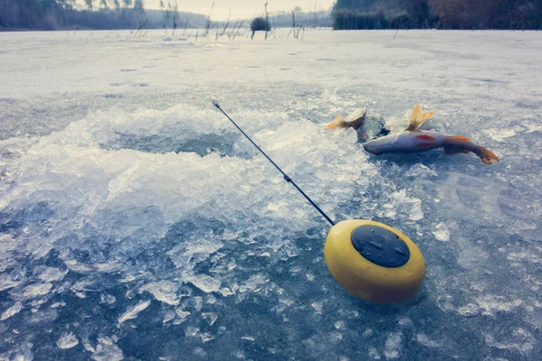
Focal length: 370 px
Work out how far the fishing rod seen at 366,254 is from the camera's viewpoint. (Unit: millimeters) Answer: ~266 mm.
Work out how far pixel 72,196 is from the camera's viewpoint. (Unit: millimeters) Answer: ~370 mm.
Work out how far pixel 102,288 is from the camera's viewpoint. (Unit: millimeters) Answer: ~285 mm.
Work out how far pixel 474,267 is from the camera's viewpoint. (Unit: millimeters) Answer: ~299 mm.
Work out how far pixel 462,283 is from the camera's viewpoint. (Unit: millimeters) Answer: ~285 mm.
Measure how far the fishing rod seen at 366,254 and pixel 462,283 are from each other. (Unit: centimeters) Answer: ~9 cm.
